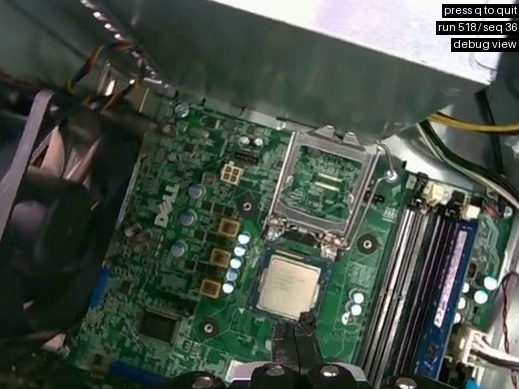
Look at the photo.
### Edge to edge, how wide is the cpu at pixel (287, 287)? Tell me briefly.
I'd estimate 3 centimetres.

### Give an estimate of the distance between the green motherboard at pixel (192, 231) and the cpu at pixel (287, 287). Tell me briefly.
It's about 7 centimetres.

